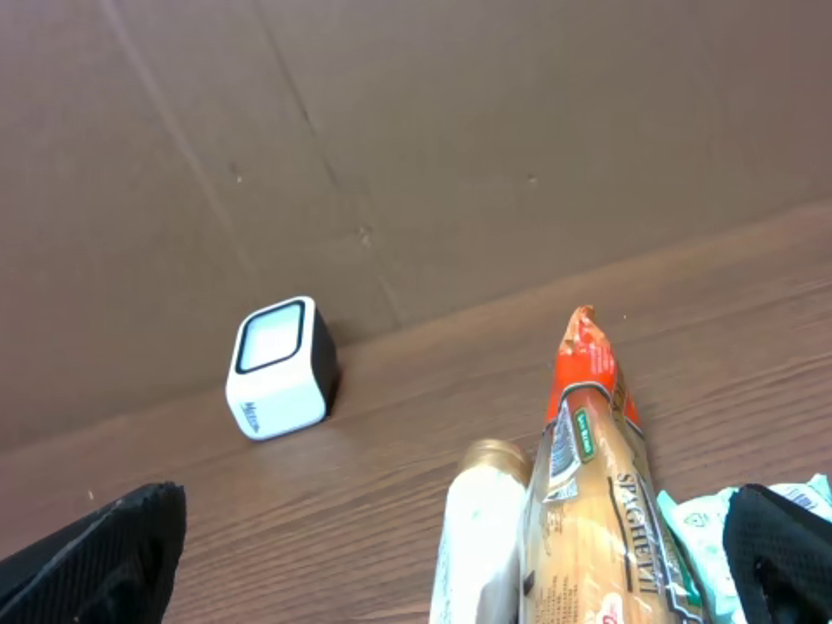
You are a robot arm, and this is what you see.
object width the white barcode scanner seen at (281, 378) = 11 cm
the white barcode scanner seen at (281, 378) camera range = 52 cm
